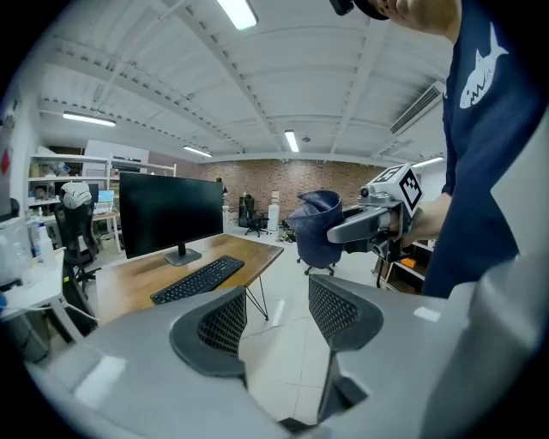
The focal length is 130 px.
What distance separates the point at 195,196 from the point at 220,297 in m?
0.75

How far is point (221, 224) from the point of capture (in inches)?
35.39

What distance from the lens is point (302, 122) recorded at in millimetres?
2623

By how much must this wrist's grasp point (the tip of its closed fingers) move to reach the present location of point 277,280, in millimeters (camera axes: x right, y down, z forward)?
(13, 822, 1527)

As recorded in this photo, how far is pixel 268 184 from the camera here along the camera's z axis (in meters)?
4.52

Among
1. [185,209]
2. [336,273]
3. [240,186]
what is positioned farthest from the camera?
[240,186]

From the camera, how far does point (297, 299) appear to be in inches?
51.10

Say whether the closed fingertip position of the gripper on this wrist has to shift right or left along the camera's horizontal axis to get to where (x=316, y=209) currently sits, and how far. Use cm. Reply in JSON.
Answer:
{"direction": "right", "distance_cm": 4.7}

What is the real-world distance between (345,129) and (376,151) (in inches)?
62.95

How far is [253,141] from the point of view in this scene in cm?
390.9

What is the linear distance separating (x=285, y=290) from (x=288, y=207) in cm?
320.2

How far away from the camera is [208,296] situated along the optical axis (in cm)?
7.9

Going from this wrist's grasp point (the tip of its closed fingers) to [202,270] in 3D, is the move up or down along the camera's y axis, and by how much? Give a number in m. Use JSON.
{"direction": "down", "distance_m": 0.202}

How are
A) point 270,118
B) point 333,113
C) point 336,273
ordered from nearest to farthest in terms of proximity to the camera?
point 336,273
point 333,113
point 270,118

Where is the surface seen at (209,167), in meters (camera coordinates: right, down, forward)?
(-2.845, -2.087, 5.030)

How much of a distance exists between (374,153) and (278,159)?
10.365ft

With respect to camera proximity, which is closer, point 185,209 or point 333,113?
point 185,209

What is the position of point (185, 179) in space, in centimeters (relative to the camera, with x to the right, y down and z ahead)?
(-48.7, -19.7, 60.5)

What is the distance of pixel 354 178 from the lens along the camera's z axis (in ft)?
12.46

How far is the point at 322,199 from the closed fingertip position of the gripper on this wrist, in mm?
115

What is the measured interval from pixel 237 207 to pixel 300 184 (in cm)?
247.9

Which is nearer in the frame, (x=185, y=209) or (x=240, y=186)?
(x=185, y=209)

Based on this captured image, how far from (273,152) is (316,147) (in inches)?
61.91

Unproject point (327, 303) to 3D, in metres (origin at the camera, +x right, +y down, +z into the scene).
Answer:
(0.040, 0.068, 0.086)

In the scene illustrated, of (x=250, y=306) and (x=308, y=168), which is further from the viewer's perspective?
(x=308, y=168)

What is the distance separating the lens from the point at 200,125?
2511mm

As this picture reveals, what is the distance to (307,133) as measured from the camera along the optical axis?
10.163 feet
